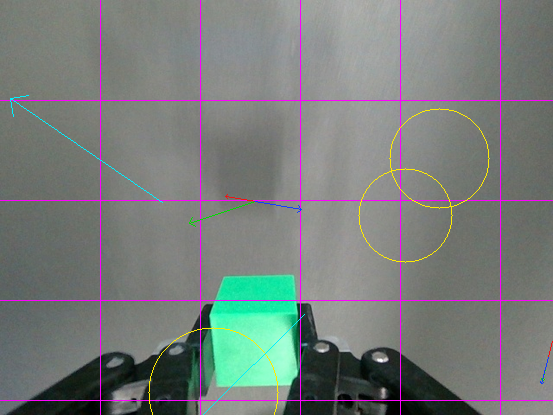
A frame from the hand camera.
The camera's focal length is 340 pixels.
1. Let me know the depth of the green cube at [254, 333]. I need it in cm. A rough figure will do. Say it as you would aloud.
Thirteen centimetres
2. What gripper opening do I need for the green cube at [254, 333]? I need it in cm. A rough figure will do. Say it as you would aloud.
Three centimetres
